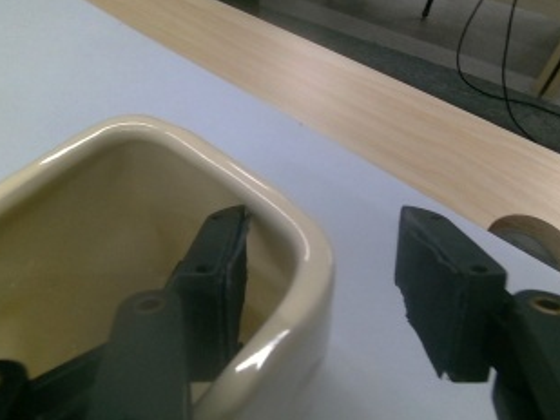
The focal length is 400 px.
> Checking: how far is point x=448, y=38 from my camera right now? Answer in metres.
~1.409 metres.
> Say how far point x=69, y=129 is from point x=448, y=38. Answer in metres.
~1.480 metres.
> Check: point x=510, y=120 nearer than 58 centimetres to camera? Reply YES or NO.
NO.
